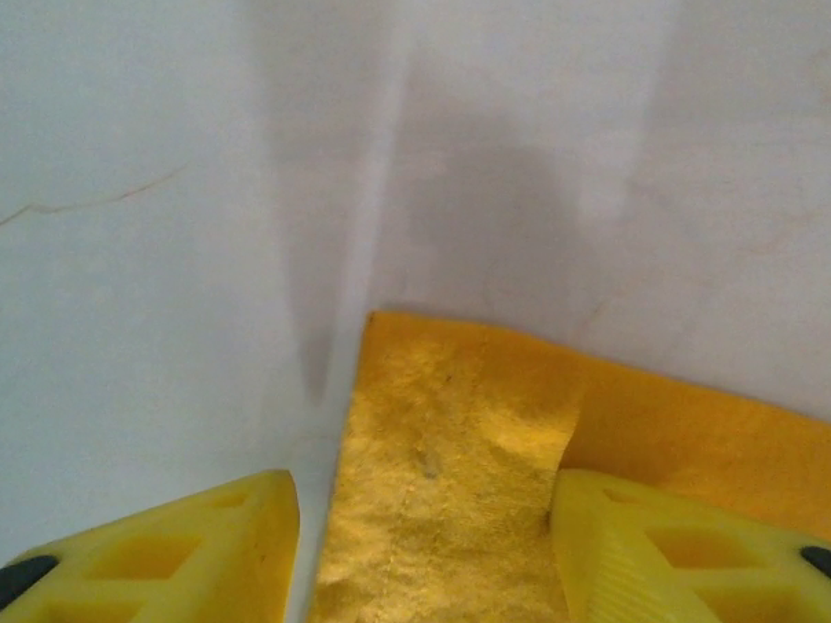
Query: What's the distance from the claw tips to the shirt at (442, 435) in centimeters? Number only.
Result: 1.1
